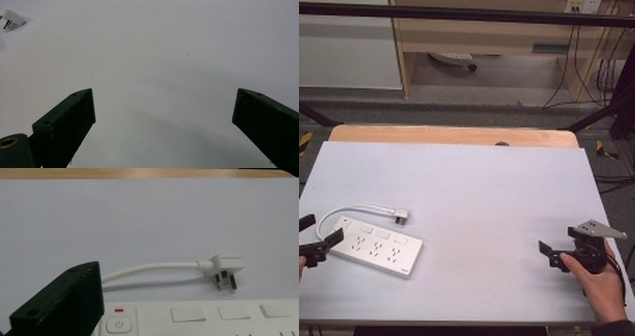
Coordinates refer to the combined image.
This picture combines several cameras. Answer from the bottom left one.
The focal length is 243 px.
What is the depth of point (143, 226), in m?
0.339
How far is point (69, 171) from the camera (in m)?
0.455
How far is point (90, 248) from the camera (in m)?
0.283
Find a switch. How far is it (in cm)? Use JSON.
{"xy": [118, 325], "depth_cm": 18.5}
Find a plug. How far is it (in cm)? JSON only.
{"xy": [224, 269], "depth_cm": 26.3}
